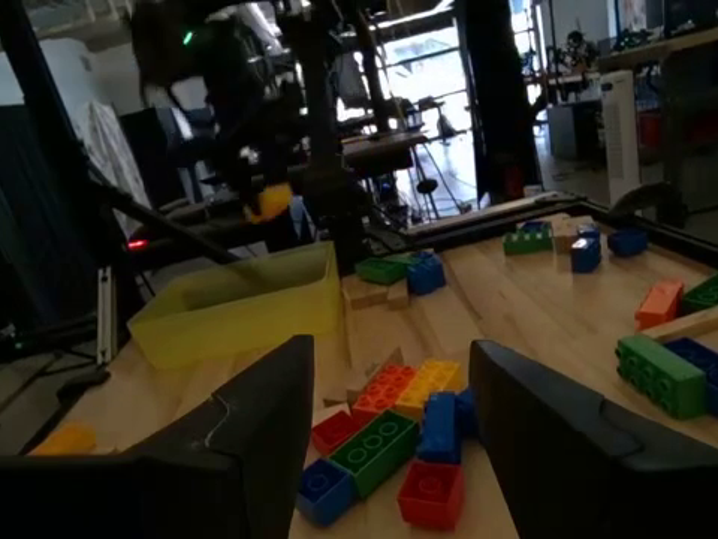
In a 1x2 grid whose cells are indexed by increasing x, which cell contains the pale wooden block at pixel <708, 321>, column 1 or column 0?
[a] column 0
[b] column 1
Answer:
b
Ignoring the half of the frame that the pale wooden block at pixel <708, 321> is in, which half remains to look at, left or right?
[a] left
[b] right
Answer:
a
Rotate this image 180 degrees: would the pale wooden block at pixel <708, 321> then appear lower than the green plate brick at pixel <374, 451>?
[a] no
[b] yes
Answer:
b
